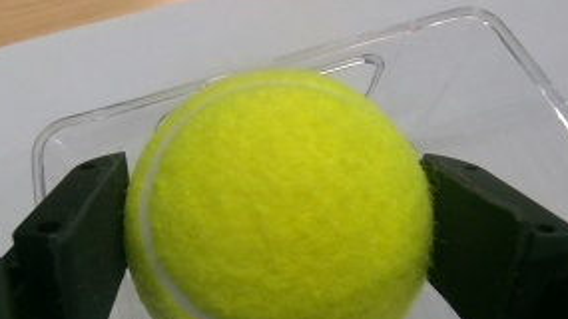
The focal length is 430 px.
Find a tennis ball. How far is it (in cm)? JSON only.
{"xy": [278, 212], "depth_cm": 8.3}
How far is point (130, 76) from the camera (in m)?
0.243
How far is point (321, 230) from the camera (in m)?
0.083
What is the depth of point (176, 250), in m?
0.088
